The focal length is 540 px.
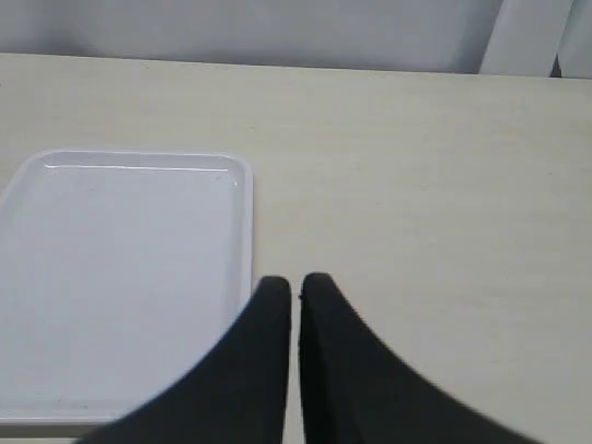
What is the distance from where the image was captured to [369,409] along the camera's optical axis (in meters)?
0.07

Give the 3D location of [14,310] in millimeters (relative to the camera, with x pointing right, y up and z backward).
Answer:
(-183, -57, -353)

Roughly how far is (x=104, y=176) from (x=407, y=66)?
48.9cm

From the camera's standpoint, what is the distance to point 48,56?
0.68m

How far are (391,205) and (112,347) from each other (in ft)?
0.85

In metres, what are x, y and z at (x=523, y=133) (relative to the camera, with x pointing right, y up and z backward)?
(0.251, 0.098, -0.602)

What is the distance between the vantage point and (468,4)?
74.1 cm

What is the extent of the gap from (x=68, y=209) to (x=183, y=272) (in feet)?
0.40

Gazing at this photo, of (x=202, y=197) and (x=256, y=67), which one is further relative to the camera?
(x=256, y=67)

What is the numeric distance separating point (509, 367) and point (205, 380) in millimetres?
318

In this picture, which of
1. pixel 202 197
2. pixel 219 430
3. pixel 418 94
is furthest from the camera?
pixel 418 94

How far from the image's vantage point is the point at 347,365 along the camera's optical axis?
79mm

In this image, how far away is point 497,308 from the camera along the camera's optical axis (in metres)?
0.39

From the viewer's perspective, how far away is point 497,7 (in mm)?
743

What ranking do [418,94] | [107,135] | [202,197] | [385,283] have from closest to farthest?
[385,283] → [202,197] → [107,135] → [418,94]

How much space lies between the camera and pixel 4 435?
0.949ft

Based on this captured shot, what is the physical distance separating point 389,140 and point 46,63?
43.4 centimetres

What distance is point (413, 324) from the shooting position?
14.53 inches

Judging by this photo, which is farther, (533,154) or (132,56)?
(132,56)

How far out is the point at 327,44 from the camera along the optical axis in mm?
745

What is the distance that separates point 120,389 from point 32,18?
0.56 metres

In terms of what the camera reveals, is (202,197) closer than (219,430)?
No

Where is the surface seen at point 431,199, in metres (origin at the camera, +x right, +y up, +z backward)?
(0.121, 0.020, -0.486)
